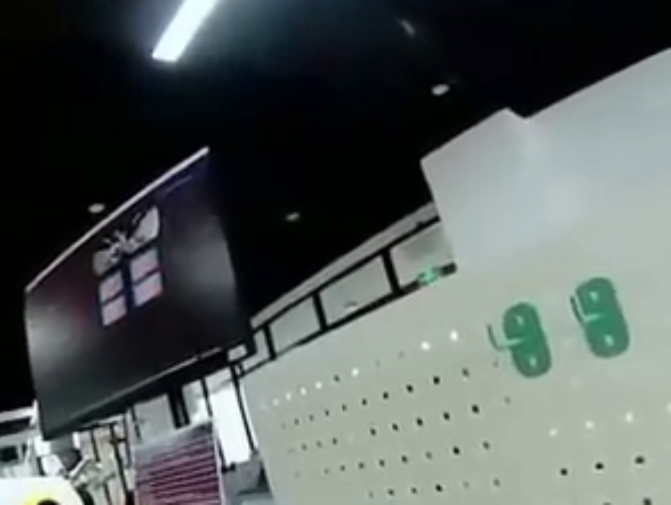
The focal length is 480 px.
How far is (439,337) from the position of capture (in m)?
0.32

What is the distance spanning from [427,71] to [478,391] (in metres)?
2.74

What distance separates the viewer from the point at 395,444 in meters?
0.35

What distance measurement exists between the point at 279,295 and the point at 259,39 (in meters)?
3.06

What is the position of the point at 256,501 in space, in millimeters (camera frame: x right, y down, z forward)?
(-539, 1548, 2757)

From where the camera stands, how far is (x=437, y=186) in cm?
322.5

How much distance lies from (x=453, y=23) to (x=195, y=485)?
8.233 feet

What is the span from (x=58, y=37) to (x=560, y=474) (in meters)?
2.50

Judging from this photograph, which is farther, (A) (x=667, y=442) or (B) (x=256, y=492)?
(B) (x=256, y=492)

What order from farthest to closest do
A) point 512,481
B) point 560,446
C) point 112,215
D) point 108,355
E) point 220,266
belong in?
1. point 112,215
2. point 108,355
3. point 220,266
4. point 512,481
5. point 560,446

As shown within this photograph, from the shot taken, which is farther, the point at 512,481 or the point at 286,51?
the point at 286,51

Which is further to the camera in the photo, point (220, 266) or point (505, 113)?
point (505, 113)

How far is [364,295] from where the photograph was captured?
4560 millimetres

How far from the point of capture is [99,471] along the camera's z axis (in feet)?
13.34

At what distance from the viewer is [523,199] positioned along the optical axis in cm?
275.2

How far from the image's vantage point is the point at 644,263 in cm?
22.0

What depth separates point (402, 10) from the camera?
2.31m

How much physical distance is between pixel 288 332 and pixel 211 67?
342.6 cm

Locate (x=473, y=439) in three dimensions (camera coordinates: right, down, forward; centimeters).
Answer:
(9.2, 12.3, 29.5)

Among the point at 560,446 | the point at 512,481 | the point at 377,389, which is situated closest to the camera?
the point at 560,446

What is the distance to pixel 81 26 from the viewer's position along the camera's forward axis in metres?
1.88

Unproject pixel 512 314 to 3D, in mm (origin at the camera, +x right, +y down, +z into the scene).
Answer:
(108, 35, 280)

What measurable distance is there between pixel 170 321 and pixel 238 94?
2206mm
